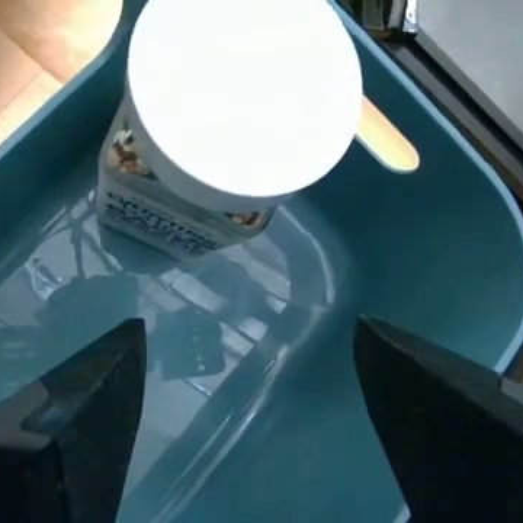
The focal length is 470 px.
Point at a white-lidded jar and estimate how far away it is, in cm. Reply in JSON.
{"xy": [241, 108], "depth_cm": 8.4}
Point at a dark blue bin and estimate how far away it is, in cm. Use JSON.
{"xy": [438, 218], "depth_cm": 15.2}
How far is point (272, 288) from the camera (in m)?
0.197
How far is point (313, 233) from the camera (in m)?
0.199
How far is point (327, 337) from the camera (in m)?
0.193
